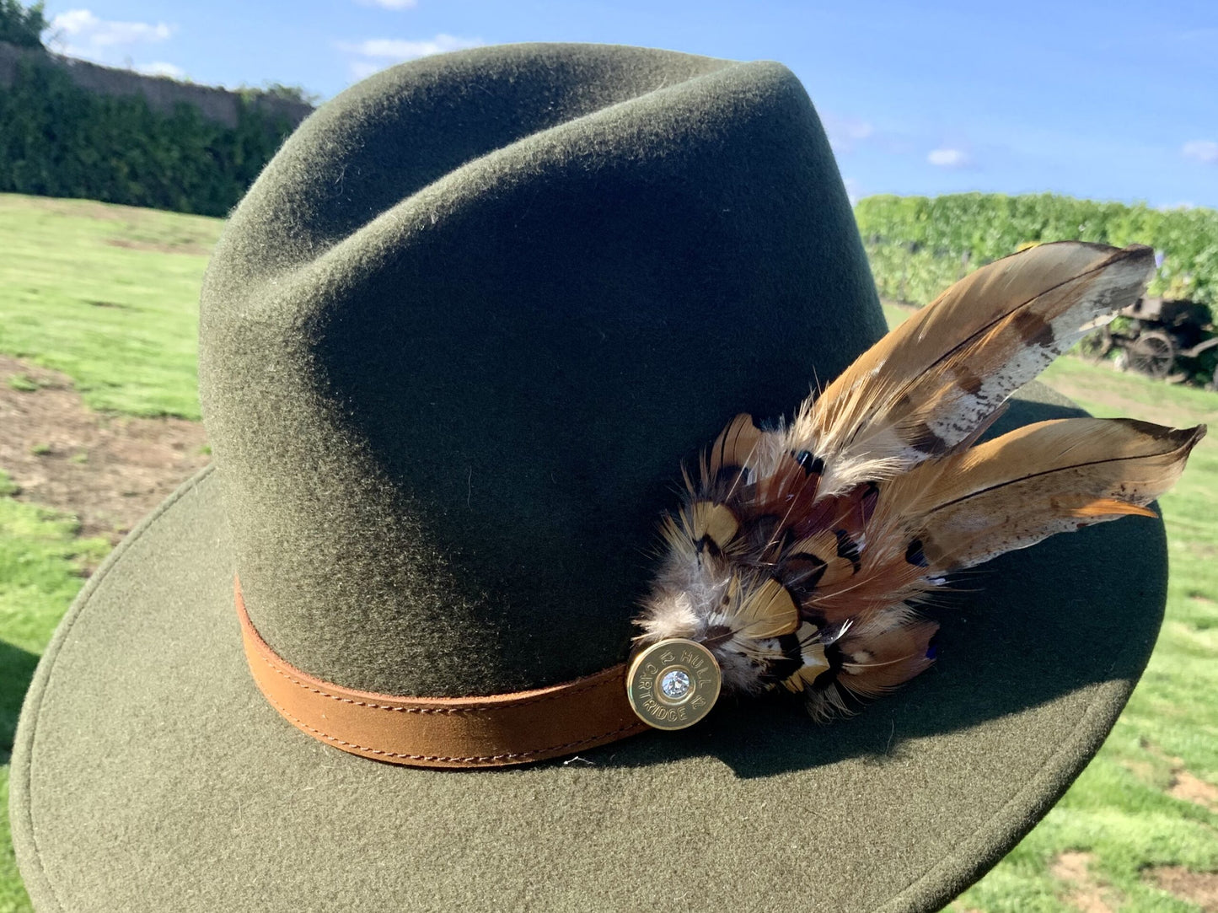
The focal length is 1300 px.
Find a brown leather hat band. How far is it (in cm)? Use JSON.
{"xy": [443, 716], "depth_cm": 31.3}
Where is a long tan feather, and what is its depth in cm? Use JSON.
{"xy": [963, 358], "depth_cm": 30.3}
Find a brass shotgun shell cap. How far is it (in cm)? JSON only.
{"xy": [673, 683], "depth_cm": 29.9}
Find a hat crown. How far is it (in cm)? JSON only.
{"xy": [507, 347], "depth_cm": 28.9}
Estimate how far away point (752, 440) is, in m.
0.304
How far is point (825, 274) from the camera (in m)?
0.329
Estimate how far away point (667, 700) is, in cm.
30.1
